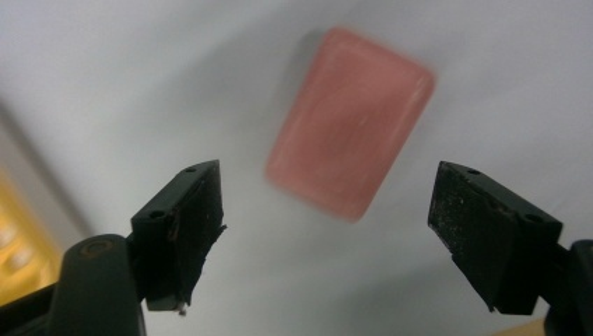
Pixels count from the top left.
Depth of the spot at <382, 280> from the viewer? A rough figure will do. -> around 18 centimetres
Find the soap bar. Give the pixel, then the depth in centimeters. -> <350, 122>, 13 centimetres
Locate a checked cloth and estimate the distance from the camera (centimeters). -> not found
